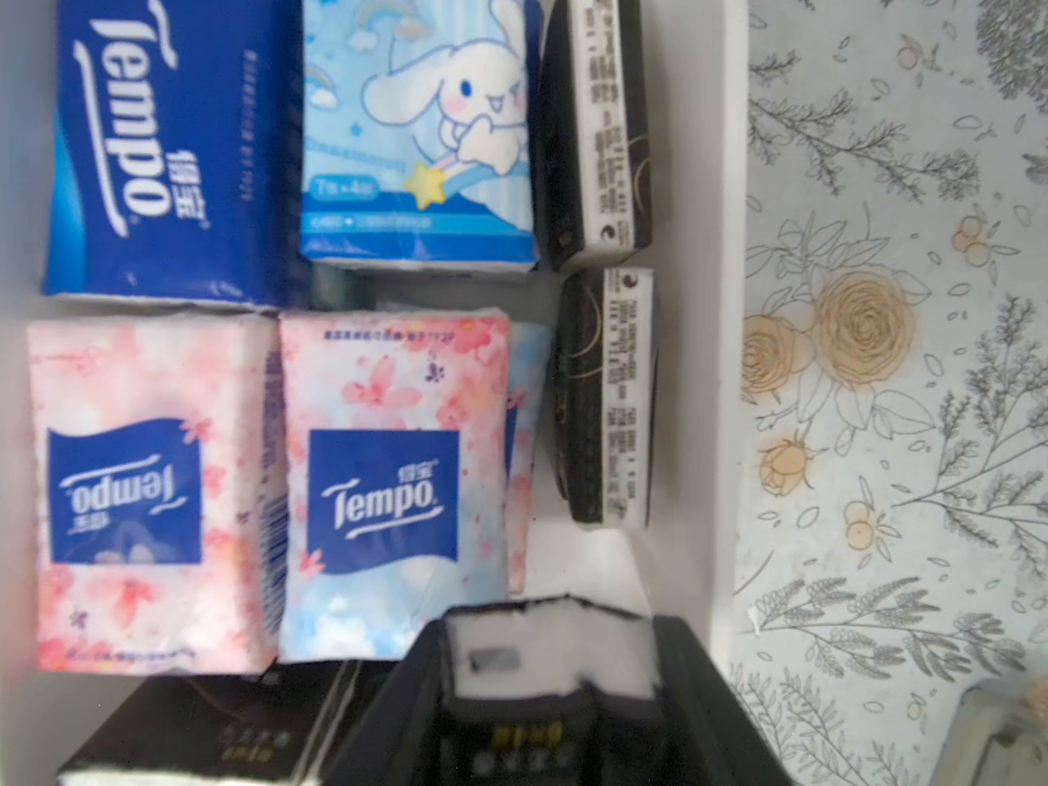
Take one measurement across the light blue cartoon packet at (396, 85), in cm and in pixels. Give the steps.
Real size ≈ 4.7 cm
Edge pixels: (306, 85), (527, 86)
Size in the image = √((527 - 306)² + (86 - 85)²) = 221 px
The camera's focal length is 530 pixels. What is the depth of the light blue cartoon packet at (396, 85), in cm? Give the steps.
Depth = focal length × real size / size in the image = 530 × 4.7 / 221 = 11.3 cm
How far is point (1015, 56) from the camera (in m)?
0.193
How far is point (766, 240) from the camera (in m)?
0.187
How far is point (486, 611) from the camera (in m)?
0.091
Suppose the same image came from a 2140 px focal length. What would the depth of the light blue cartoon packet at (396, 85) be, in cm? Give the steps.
Depth = focal length × real size / size in the image = 2140 × 4.7 / 221 = 45.5 cm
